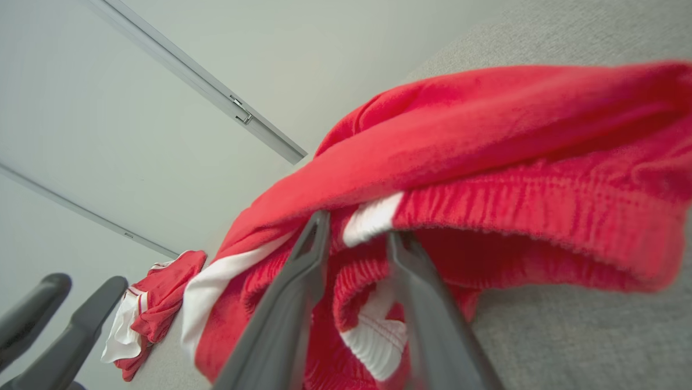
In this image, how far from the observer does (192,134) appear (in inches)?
31.82

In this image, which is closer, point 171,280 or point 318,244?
point 318,244

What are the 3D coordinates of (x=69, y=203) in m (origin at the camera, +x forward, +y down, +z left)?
(1.090, 0.033, 1.088)

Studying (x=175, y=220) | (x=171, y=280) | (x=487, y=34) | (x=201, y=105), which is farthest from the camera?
(x=175, y=220)

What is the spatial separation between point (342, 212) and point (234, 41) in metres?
0.666

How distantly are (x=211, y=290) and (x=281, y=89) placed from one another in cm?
63.8

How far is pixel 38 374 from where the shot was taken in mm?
116

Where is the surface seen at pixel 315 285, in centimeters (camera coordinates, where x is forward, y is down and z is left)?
(7.7, 2.4, 0.8)

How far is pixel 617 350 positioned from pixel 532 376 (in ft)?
0.091

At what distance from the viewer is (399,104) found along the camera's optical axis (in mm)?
119

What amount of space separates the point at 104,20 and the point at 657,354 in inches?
36.46

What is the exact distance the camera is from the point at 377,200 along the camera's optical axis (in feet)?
0.297

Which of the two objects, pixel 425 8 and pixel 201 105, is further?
pixel 201 105

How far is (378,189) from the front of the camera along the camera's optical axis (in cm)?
8.8

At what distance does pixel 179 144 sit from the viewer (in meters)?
0.838

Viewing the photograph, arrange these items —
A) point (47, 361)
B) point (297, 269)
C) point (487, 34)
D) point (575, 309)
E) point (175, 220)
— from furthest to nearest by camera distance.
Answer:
point (175, 220), point (487, 34), point (47, 361), point (575, 309), point (297, 269)

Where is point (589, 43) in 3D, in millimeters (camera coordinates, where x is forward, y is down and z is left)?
(159, -87, -141)

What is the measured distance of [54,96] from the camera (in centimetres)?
75.1

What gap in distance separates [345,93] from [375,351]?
2.113 feet

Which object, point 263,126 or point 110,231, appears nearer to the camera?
point 263,126

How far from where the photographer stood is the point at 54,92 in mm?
743

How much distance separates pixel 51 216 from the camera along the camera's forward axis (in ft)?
3.547

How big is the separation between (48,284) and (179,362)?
278 mm
